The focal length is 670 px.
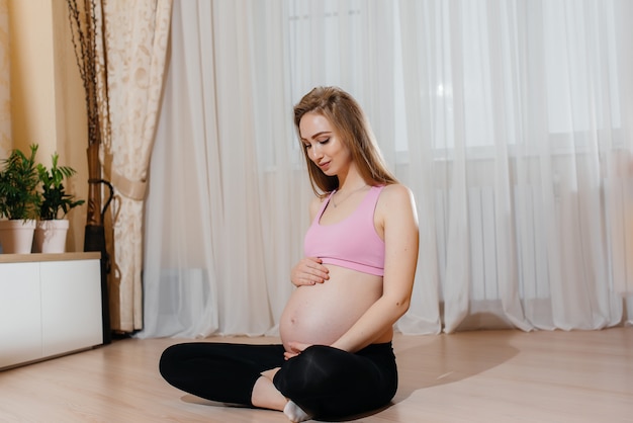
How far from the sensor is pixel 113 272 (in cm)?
330

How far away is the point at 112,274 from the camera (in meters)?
3.30

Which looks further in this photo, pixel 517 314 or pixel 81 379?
pixel 517 314

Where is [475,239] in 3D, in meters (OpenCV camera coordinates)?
(0.69, 0.12, 2.94)

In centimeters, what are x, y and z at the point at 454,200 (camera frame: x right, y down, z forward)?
(59, -5, 290)

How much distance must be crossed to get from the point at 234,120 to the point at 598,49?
5.35 ft

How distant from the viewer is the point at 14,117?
3223 mm

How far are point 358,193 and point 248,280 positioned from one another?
155cm

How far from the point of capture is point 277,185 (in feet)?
10.2

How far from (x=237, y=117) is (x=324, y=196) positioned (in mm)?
1453

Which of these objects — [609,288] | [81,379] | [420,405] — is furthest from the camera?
[609,288]

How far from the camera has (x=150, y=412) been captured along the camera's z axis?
1675 millimetres

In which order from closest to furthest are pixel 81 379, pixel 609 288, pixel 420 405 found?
1. pixel 420 405
2. pixel 81 379
3. pixel 609 288

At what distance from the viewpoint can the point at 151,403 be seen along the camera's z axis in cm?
178

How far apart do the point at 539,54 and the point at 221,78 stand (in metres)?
1.43

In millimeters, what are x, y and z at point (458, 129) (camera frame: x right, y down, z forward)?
(612, -355, 2904)

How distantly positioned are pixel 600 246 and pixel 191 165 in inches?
74.2

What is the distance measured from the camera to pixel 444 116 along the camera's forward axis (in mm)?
2963

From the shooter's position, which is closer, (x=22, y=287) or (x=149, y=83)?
(x=22, y=287)

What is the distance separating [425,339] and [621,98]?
1.28 m

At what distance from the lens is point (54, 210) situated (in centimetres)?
288

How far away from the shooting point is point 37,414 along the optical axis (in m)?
1.72

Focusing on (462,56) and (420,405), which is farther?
(462,56)
